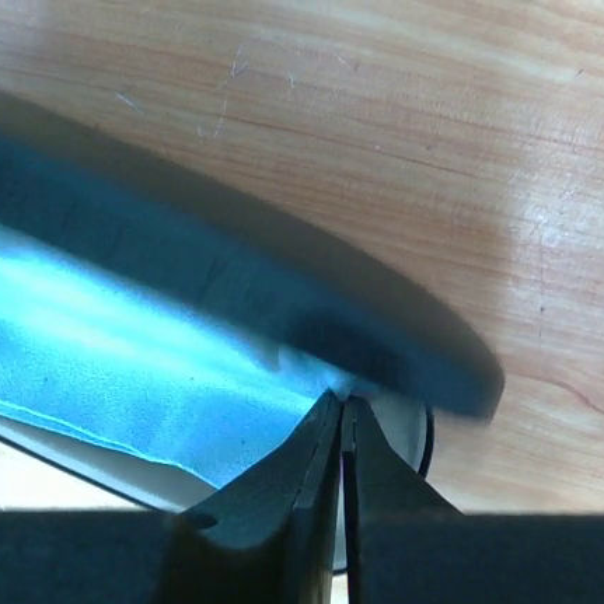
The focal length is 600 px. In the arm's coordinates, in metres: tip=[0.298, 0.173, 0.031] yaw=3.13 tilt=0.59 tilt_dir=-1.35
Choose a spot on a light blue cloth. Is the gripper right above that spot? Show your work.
Light blue cloth: pixel (24, 335)
Where the gripper would land: (353, 390)
Error right in the image ≈ -0.084 m
Error up in the image ≈ 0.015 m
Image right, in the arm's axes = (cos(yaw), sin(yaw)) = (cos(3.13), sin(3.13)) = (-1.000, 0.012)
Image up, in the arm's axes = (-sin(yaw), cos(yaw)) = (-0.012, -1.000)
Move = error right × image right + error up × image up = -0.084 × (-1.000, 0.012) + 0.015 × (-0.012, -1.000) = (0.084, -0.016) m
Target = tip + move = (0.298, 0.173) + (0.084, -0.016) = (0.382, 0.157) m
Length of the move = √(0.084² + (-0.016)²) = 0.086 m
Lined up (within 0.02 m)? 0.086 ≥ 0.02, so no
